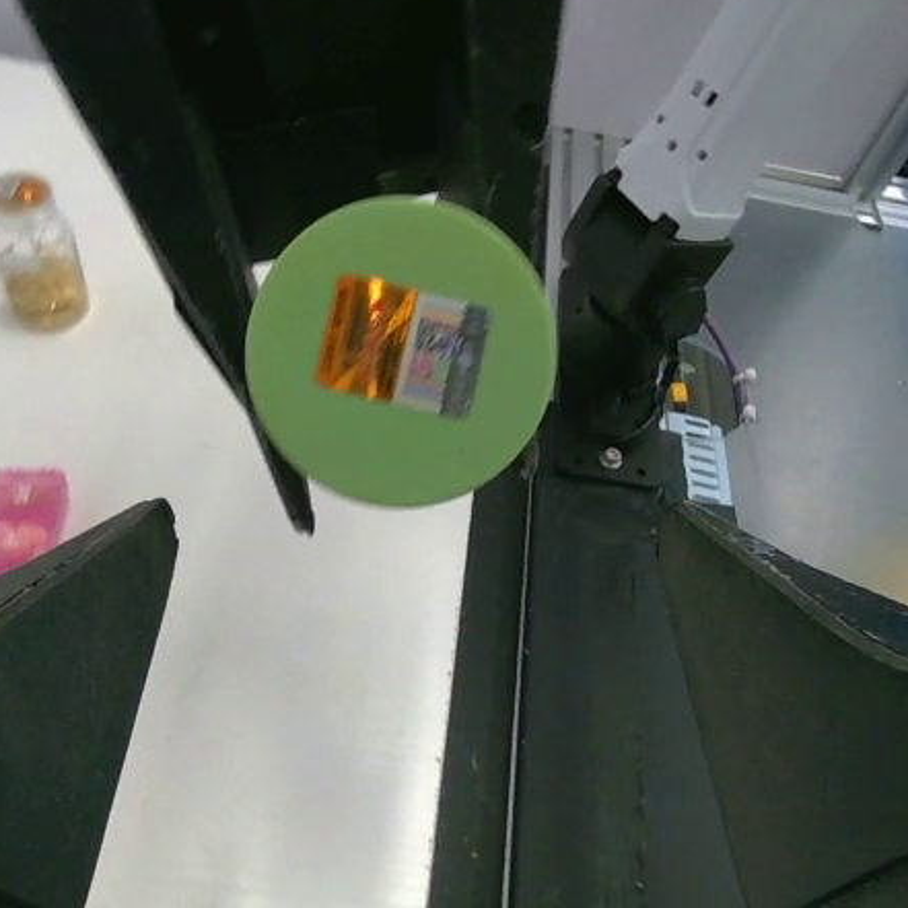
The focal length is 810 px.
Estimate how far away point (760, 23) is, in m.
0.374
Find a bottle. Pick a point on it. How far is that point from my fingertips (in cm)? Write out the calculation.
Where the fingertips would meet: pixel (413, 519), depth: about 14.9 cm
Bottle: pixel (31, 239), depth: about 48.4 cm
Ahead = object depth - fingertip depth = 48.4 - 14.9 = 33.5 cm
Right of the fingertips: about -23.4 cm
Down from the fingertips: about -13.0 cm
Distance = sqrt(ahead^2 + right^2 + down^2) = sqrt(33.5^2 + (-23.4)^2 + (-13.0)^2) = 42.9 cm
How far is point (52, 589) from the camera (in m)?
0.102
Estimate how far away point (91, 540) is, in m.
0.121
